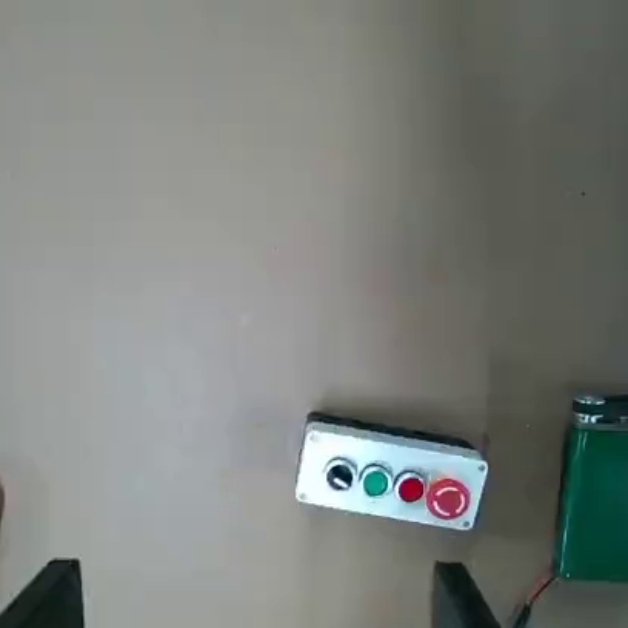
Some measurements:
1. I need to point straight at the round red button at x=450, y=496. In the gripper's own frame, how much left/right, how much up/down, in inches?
It's 5.6 inches right and 4.1 inches down in the gripper's frame.
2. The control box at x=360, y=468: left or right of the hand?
The answer is right.
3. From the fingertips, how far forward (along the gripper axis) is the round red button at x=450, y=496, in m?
0.372 metres forward.
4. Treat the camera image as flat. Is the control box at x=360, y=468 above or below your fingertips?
The control box at x=360, y=468 appears above the fingertips in the camera image.
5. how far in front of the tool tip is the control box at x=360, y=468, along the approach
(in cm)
The control box at x=360, y=468 is 38.8 centimetres ahead.
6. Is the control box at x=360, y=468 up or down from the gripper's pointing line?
For pointing at the control box at x=360, y=468, the required vertical shift in the tool frame is down.
